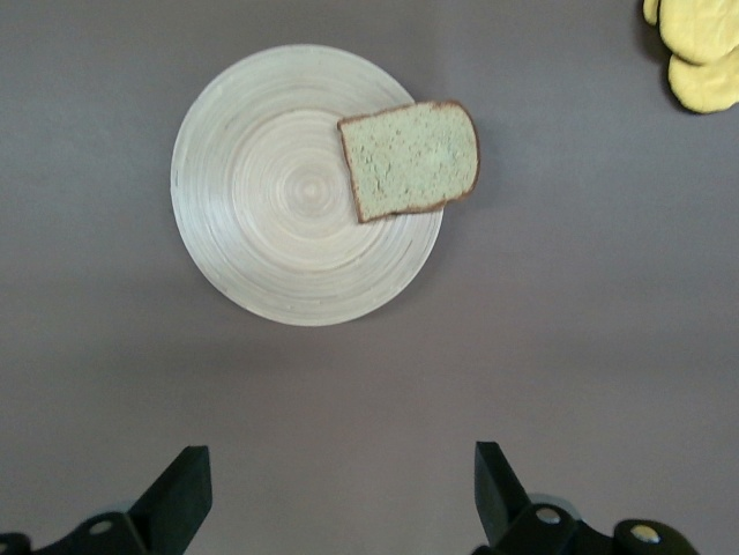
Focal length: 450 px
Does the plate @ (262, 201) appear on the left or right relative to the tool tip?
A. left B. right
A. left

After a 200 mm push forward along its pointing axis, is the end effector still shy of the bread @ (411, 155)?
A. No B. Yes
B. Yes

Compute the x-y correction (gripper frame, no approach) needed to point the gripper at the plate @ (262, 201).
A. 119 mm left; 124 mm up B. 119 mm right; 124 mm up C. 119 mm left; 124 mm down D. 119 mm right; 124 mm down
A. 119 mm left; 124 mm up

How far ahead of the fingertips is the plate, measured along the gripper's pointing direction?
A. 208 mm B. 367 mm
B. 367 mm

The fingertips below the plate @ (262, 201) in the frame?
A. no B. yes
B. yes

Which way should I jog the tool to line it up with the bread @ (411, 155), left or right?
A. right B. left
A. right

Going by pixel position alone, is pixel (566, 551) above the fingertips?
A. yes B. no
B. no

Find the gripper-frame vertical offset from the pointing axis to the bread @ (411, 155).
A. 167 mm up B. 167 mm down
A. 167 mm up

